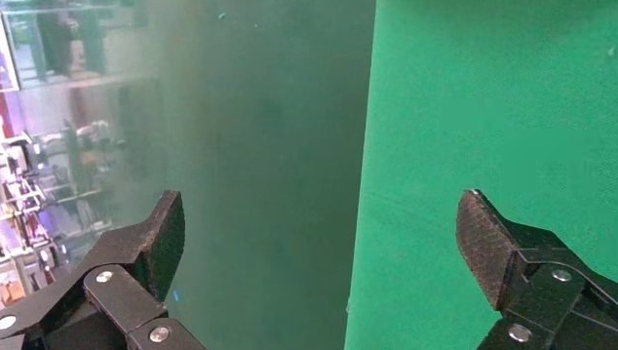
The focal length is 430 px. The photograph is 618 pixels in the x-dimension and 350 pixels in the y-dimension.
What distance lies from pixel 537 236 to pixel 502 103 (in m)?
0.15

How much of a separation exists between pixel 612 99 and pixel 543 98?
0.102 ft

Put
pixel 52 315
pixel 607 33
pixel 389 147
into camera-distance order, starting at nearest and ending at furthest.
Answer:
1. pixel 52 315
2. pixel 607 33
3. pixel 389 147

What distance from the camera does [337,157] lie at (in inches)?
14.68

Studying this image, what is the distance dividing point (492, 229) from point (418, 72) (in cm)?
17.3

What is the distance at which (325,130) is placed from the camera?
372 millimetres

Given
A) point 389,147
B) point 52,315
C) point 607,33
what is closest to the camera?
point 52,315

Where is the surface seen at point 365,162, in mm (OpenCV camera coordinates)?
(44, -10, 339)

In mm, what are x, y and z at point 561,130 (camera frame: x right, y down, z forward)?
(137, -24, 233)

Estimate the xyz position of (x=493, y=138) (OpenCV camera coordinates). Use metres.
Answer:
(0.111, -0.022, 0.260)

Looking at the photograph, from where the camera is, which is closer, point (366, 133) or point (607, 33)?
point (607, 33)

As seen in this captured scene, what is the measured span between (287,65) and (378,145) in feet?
0.39

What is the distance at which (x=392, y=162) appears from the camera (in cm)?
31.9

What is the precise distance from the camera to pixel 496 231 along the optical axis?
0.13m

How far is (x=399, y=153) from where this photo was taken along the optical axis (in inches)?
12.30

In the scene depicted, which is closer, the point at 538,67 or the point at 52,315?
the point at 52,315

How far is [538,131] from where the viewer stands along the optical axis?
0.792ft

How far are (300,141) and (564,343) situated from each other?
0.31 metres

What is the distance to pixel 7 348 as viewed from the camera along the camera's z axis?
0.08 m

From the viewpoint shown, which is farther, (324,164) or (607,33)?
(324,164)

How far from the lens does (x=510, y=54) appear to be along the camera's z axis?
240 millimetres

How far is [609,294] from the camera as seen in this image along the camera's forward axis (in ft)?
0.34

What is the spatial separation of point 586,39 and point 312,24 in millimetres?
195
